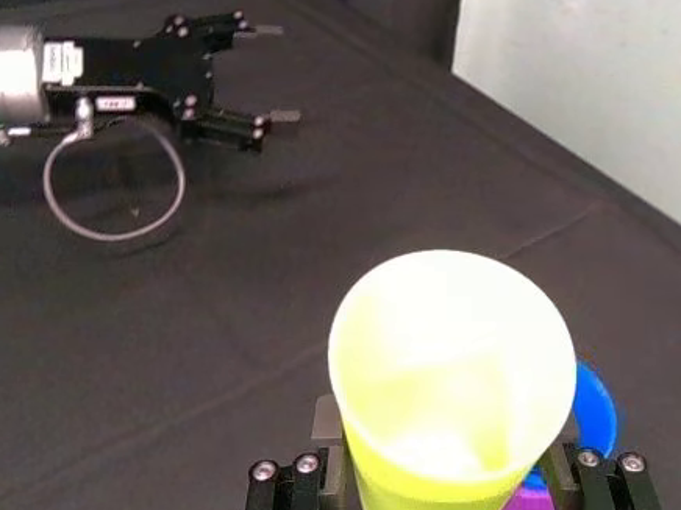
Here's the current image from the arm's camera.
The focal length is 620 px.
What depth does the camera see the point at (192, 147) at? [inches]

approximately 20.9 inches

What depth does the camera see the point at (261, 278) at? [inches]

approximately 16.4 inches

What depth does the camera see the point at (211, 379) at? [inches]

approximately 14.1 inches

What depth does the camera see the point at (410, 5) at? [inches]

approximately 33.3 inches

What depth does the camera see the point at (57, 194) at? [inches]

approximately 18.8 inches

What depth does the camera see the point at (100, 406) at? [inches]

approximately 13.5 inches

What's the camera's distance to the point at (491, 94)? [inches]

approximately 39.2 inches

